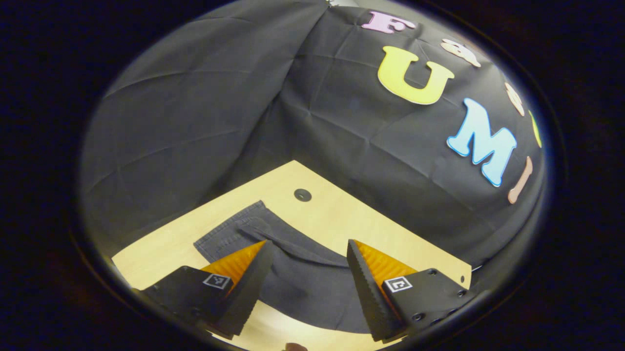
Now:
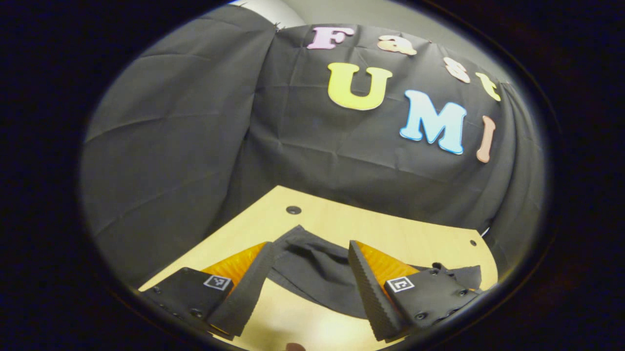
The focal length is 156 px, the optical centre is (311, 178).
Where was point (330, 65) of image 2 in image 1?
[385, 47]
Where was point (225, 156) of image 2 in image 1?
[247, 117]
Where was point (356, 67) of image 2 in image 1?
[415, 57]
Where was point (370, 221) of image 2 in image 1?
[381, 231]
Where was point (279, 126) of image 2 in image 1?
[313, 97]
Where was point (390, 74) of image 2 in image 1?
[452, 75]
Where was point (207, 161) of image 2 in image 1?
[225, 120]
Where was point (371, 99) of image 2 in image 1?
[426, 94]
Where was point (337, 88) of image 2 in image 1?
[388, 72]
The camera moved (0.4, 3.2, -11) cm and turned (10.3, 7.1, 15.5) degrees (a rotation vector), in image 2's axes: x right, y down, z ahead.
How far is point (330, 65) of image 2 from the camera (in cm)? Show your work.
Same point in image 1: (385, 47)
Lens distortion: too large to triangulate
Depth by eye: about 66.7 cm
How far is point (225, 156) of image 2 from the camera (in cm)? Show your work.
Same point in image 1: (247, 117)
Lens distortion: too large to triangulate
Depth by eye: about 100.1 cm
